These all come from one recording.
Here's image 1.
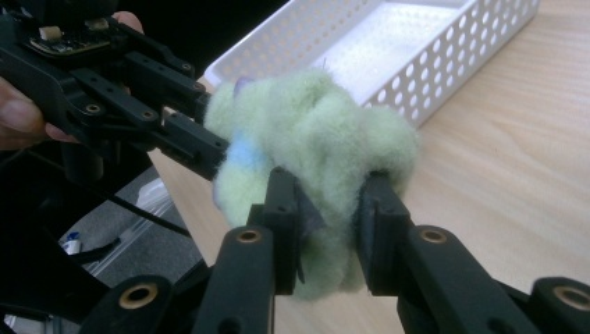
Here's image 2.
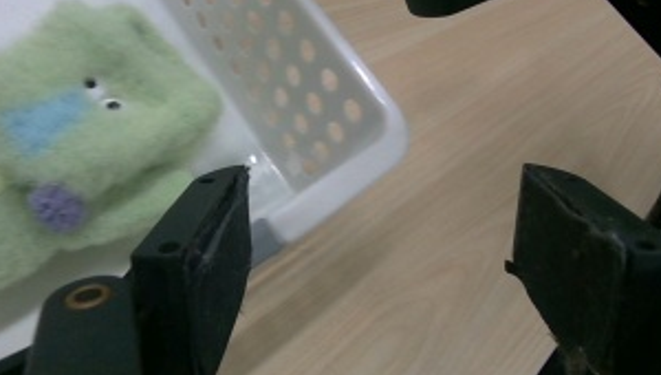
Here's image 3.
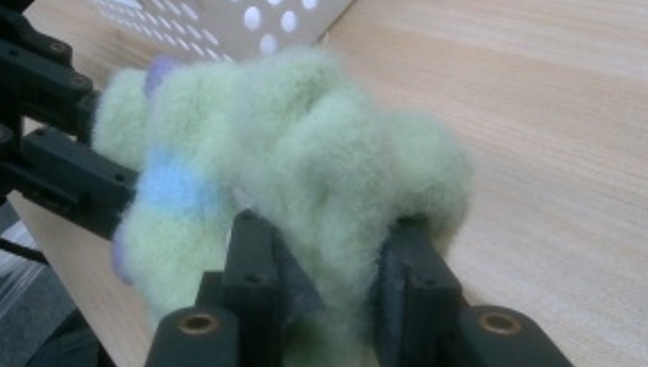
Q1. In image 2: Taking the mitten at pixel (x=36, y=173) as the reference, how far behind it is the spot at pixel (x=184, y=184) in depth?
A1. 0.034 m

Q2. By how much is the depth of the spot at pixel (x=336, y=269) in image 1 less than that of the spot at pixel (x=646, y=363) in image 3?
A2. 0.039 m

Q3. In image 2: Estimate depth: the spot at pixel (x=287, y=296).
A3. 0.212 m

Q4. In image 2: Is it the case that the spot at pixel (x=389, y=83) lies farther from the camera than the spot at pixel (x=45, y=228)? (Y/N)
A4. Y

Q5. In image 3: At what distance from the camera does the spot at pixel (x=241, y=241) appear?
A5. 0.083 m

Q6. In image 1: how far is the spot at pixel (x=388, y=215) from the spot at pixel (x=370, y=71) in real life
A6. 0.312 m

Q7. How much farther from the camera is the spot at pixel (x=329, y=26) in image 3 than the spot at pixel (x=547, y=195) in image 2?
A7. 0.162 m

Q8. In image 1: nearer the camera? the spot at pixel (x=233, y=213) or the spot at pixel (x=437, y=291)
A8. The spot at pixel (x=437, y=291)

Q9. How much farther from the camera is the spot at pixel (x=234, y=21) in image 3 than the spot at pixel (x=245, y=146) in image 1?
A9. 0.103 m

